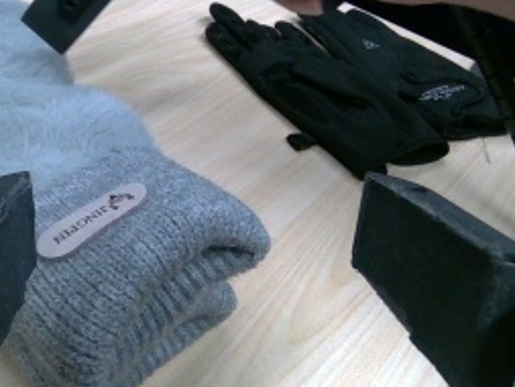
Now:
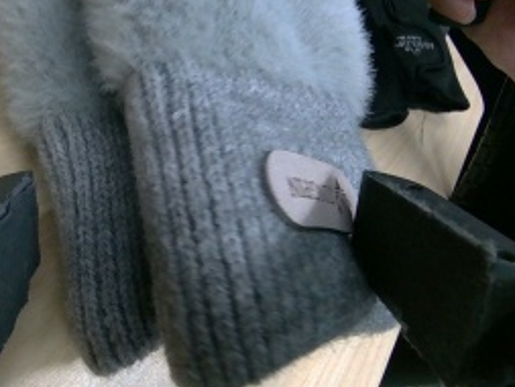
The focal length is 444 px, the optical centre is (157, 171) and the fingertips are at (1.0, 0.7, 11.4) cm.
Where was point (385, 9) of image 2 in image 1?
[405, 78]
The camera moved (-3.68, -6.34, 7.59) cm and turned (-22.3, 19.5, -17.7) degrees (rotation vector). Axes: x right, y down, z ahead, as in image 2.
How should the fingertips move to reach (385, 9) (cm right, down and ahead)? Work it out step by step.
In image 1: (405, 78)
Lens distortion: small
Corrected for the turn = (405, 78) rotated by (22.3, -19.5, 17.7) degrees = (294, -37)
Disparity in x = 294 - 385 = -91 px
Pixels from centre = 294 - 157 = 137 px
Depth = (focal length * move right - pixels from centre * move ahead) / disparity = (444 * (-3.68) - 137 * 7.59) / (-91) = (-1633.92 - 1039.83) / (-91) = -2673.75 / (-91) = 29.4 cm
Right of the camera ≈ 15.3 cm
Down from the camera ≈ -10.8 cm
From the fingertips = (right, down, depth) - fingertips = (15.3, -10.8, 29.4) - (1.0, 0.7, 11.4) = (14.3, -11.5, 18.0) cm
Would the fingertips close on that exact spot? no
